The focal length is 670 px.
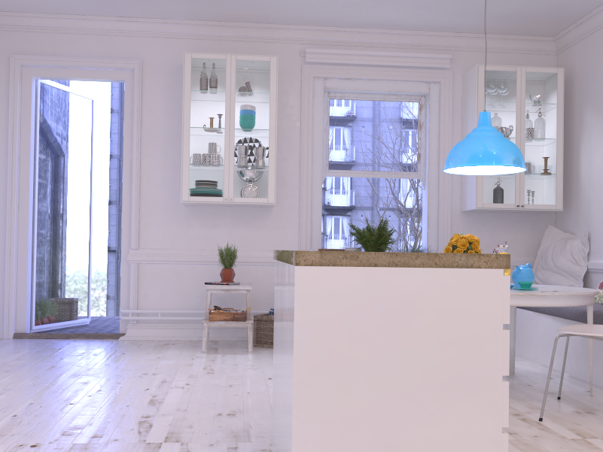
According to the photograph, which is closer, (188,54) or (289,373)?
(289,373)

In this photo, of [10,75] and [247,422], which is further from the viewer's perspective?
[10,75]

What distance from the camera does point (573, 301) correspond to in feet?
12.3

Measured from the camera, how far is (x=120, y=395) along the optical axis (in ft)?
12.3

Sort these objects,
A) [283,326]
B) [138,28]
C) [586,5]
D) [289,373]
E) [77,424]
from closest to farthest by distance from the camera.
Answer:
[289,373] → [283,326] → [77,424] → [586,5] → [138,28]

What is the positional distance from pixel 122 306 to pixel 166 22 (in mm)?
2639

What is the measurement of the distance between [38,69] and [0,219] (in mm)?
1411

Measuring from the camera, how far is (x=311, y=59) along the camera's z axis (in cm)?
622

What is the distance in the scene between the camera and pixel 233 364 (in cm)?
484

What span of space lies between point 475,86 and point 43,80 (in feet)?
13.3

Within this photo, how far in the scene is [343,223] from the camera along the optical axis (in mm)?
9676

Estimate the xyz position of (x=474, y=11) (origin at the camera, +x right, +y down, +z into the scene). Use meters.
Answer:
(1.50, -1.86, 5.83)

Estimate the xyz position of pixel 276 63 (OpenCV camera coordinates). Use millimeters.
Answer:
(-218, -1425, 5881)

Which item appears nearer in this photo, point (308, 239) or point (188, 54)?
point (188, 54)

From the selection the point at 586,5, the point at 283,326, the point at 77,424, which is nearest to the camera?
the point at 283,326

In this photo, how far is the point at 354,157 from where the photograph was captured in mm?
6477

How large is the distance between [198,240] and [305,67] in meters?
1.91

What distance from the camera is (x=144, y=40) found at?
617cm

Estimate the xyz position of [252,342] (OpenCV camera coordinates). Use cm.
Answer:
(-44, 105, 598)

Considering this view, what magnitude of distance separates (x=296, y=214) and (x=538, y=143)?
7.52ft

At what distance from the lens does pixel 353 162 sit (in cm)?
647

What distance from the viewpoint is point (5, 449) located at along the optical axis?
108 inches

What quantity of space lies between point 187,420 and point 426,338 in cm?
167
